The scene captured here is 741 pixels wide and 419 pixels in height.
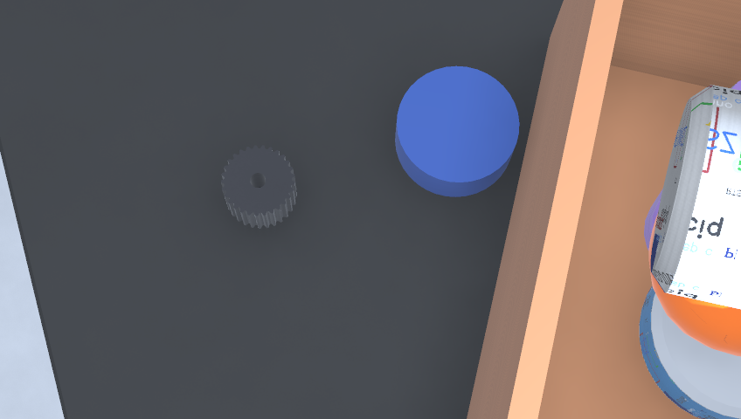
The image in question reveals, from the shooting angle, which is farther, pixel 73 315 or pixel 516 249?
pixel 73 315

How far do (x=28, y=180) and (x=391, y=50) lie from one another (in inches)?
7.50

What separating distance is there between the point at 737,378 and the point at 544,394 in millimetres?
89

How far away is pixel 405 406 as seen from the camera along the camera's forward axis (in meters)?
0.641

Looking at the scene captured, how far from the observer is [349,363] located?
0.646m

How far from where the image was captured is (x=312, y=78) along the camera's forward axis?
0.683 m

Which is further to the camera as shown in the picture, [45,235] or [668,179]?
[45,235]

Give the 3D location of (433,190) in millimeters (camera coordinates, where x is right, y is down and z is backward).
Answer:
(31, -9, -664)

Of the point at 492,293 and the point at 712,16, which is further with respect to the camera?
the point at 492,293

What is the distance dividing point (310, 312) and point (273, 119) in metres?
0.099

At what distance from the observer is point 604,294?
0.653 m

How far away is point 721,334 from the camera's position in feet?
1.732

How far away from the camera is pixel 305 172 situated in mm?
670

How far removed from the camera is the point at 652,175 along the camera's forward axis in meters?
0.669

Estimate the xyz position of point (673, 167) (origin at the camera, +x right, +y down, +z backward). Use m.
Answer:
(0.107, -0.015, -0.483)

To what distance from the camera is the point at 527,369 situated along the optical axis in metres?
0.425

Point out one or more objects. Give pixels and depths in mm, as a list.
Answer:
- gear (253, 176): 648 mm

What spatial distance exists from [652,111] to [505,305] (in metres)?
0.174
